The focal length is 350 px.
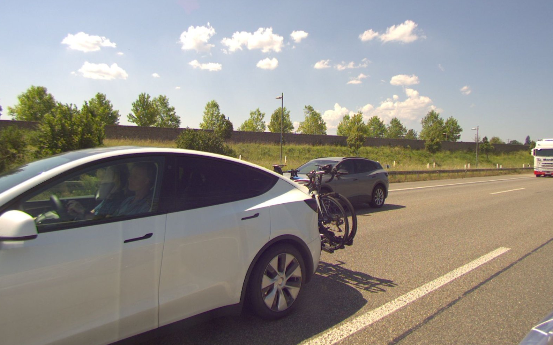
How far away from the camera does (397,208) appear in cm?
1103

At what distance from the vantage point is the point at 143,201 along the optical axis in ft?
12.5

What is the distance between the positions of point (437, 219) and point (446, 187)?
37.8 ft

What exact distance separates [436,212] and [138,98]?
4080 cm

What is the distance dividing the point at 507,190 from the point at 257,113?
63.3 metres

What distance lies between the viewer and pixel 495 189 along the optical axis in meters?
18.1

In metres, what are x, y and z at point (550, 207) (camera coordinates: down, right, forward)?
(1.07, 8.88, 11.64)

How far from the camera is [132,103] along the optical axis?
4343cm

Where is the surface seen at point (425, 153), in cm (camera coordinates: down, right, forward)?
(-361, 2792, 6611)

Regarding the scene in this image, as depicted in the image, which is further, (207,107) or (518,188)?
(207,107)

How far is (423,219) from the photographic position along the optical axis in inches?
351

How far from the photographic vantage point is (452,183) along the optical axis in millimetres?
22168

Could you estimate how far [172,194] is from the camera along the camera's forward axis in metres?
3.34

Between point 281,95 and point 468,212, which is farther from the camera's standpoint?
point 281,95

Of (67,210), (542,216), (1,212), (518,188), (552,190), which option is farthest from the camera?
(518,188)

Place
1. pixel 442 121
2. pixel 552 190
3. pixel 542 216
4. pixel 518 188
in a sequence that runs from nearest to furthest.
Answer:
pixel 542 216 → pixel 552 190 → pixel 518 188 → pixel 442 121

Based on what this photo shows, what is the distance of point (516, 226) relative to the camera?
8043 mm

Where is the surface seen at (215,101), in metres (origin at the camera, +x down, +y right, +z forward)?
(-14.36, -12.71, 71.13)

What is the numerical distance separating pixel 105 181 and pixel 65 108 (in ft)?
57.4

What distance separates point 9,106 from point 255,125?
44.4 meters

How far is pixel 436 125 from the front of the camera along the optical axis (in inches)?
2900

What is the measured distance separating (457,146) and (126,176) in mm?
82465

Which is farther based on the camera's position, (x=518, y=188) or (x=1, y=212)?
(x=518, y=188)
